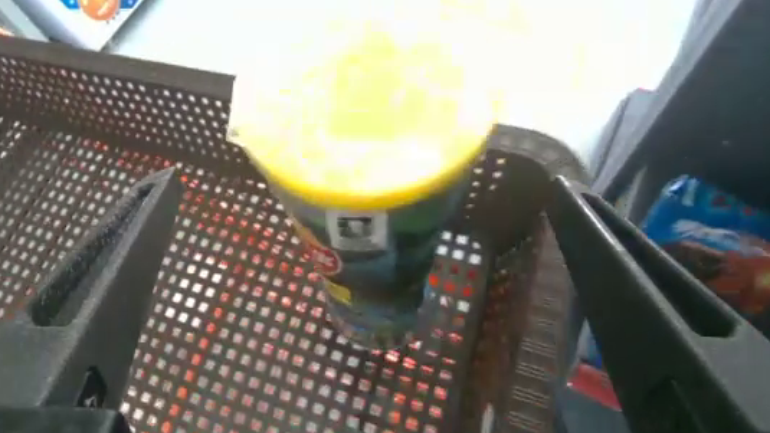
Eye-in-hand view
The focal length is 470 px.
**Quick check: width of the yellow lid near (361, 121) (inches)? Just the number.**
2.2

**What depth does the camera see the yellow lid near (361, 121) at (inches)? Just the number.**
4.3

